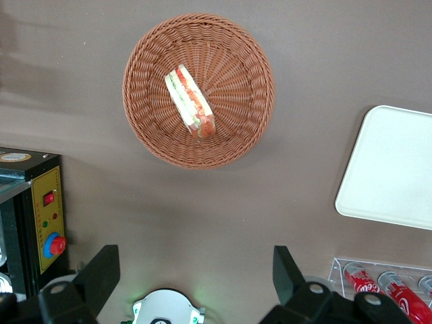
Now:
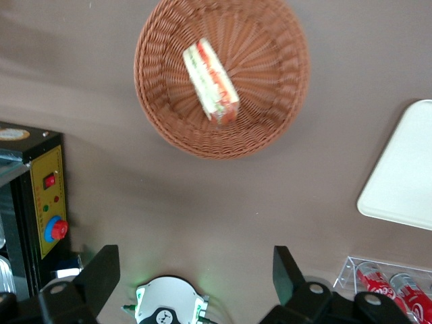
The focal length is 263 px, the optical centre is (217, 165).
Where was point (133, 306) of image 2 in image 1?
[130, 321]
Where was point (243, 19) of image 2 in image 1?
[214, 47]
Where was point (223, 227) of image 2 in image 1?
[212, 236]
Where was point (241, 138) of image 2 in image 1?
[222, 149]
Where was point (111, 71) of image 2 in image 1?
[103, 97]
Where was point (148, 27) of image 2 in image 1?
[133, 58]
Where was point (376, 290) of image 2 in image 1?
[362, 287]
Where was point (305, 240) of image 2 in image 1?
[291, 244]
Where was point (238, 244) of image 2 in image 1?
[228, 251]
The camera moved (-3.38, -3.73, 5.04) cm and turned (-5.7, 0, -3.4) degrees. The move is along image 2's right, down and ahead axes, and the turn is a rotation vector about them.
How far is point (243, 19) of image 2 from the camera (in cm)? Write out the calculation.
Same point in image 1: (214, 47)
Lens distortion: small
With the camera's turn undone = (214, 47) rotated by (5.7, 0, 3.4) degrees = (222, 14)
Disparity in x = 222 − 243 = -21 px
Pixels from centre = 222 − 217 = 5 px
Depth = (focal length × move right − pixels from centre × move ahead) / disparity = (263 × (-3.38) − 5 × 5.04) / (-21) = (-888.94 − 25.2) / (-21) = -914.14 / (-21) = 43.5 cm
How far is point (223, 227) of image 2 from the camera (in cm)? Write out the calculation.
Same point in image 1: (212, 236)
Lens distortion: small
With the camera's turn undone = (212, 236) rotated by (5.7, 0, 3.4) degrees = (209, 208)
Disparity in y = 208 − 227 = -19 px
Pixels from centre = 208 − 165 = 43 px
Depth = (focal length × move down − pixels from centre × move ahead) / disparity = (263 × (-3.73) − 43 × 5.04) / (-19) = (-980.99 − 216.72) / (-19) = -1197.71 / (-19) = 63.0 cm
